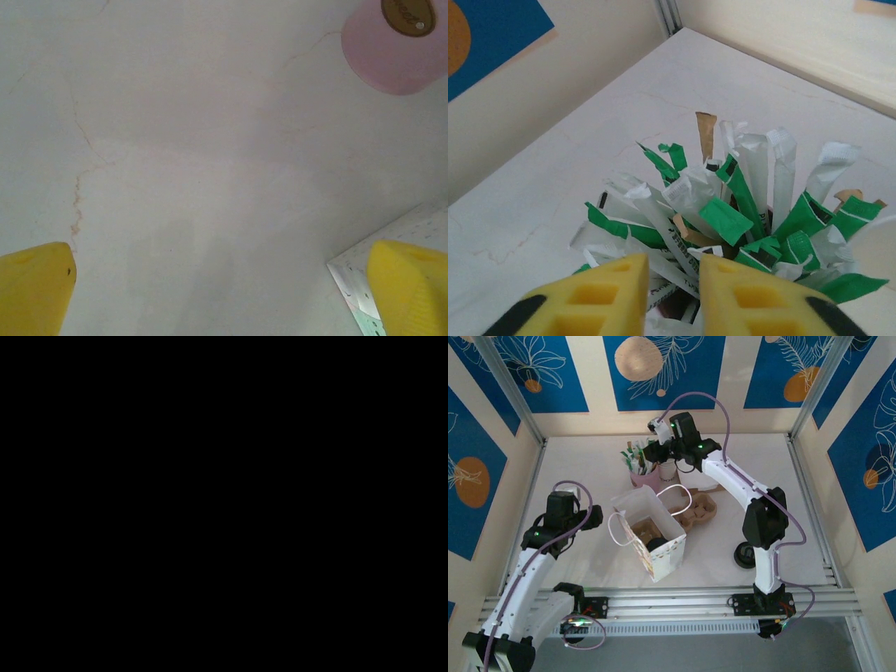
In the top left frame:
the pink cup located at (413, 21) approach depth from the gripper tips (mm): 184
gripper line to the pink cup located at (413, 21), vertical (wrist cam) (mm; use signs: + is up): +45
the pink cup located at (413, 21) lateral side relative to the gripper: right
